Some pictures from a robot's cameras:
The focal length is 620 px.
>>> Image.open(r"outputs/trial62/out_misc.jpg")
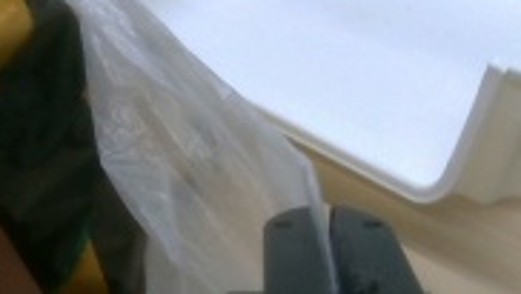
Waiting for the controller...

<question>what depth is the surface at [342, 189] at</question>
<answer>The surface at [342, 189] sits about 0.278m away.</answer>
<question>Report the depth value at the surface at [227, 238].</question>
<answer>The depth is 0.136m.</answer>
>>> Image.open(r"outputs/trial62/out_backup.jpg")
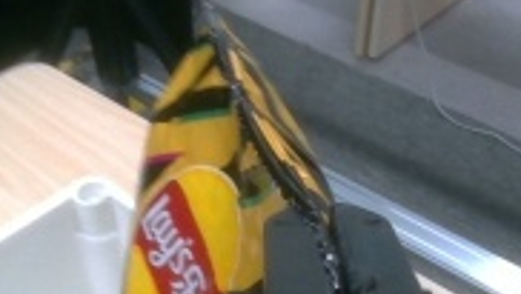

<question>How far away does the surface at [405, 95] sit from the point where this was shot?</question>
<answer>Estimated at 1.630m.</answer>
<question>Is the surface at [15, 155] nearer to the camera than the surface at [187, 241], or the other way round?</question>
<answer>The surface at [187, 241], it seems.</answer>
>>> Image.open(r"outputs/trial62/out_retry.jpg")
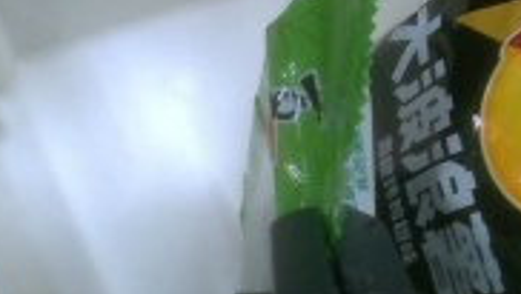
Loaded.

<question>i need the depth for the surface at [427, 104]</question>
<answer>It's about 0.179m away.</answer>
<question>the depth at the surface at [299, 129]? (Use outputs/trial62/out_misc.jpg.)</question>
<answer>That's 0.269m.</answer>
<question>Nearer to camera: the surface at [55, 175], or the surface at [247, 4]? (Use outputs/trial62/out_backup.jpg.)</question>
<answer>the surface at [55, 175]</answer>
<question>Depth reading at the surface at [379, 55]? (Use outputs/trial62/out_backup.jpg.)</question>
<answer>It's roughly 1.768m from the lens.</answer>
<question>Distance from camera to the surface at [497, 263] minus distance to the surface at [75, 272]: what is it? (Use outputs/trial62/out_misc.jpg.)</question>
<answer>Approximately 0.084m.</answer>
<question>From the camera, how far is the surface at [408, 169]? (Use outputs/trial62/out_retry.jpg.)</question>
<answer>Estimated at 0.182m.</answer>
